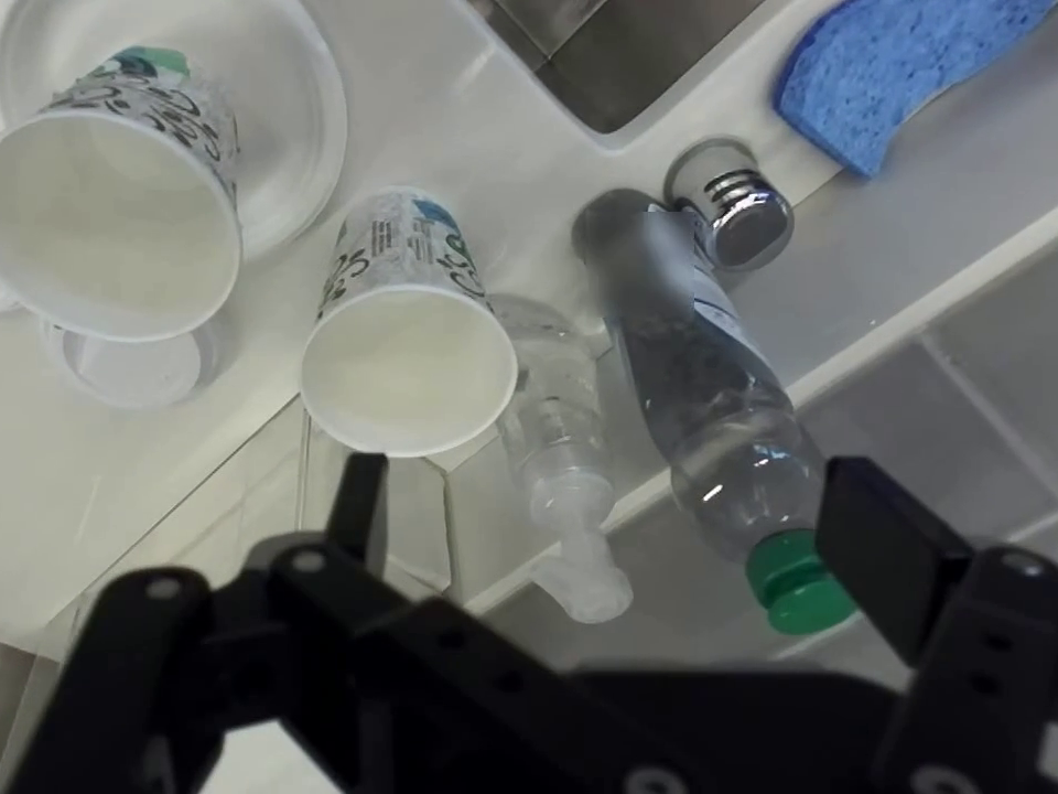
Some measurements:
Input: Reading this photo right to left, which comes first, the pale patterned paper cup @ 103,189 or the dish-soap bottle @ 744,459? Format: JSON
Output: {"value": "the dish-soap bottle"}
Input: Suppose you tipped the photo onto its side so its top edge faced right. Which of the pale patterned paper cup @ 103,189 or the dish-soap bottle @ 744,459 would sit nearer the right edge? Format: JSON
Output: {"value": "the pale patterned paper cup"}
Input: To push the pale patterned paper cup @ 103,189 toward the blue sponge @ 886,51, which side of the pale patterned paper cup @ 103,189 does my hand go on, left or right, from the camera's view? Format: JSON
Output: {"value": "left"}
Input: Using screen coordinates where y increases downward, is the dy needed to move a cursor from the dish-soap bottle @ 744,459 to the blue sponge @ 886,51 negative or positive? Format: JSON
Output: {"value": "negative"}
